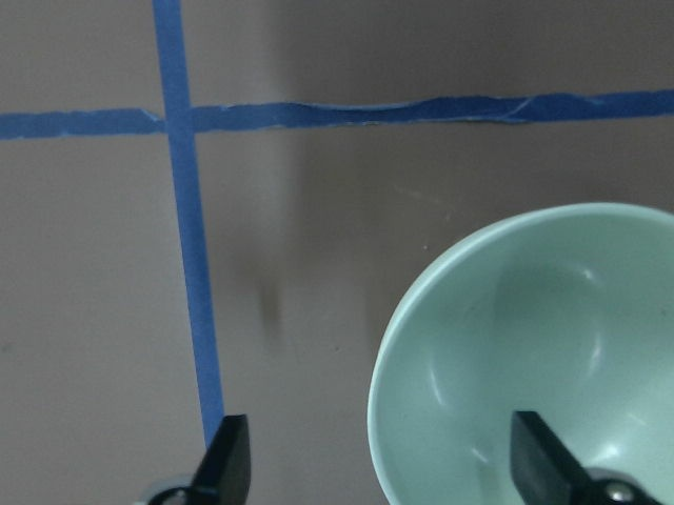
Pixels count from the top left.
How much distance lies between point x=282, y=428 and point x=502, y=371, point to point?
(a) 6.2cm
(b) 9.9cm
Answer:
(b)
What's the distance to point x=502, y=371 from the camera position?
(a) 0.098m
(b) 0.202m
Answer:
(b)
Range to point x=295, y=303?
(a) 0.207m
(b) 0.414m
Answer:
(a)
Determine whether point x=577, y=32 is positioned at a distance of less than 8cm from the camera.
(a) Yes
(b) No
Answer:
(b)
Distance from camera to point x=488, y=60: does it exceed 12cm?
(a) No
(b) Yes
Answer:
(b)
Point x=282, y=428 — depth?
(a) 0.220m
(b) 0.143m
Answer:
(a)
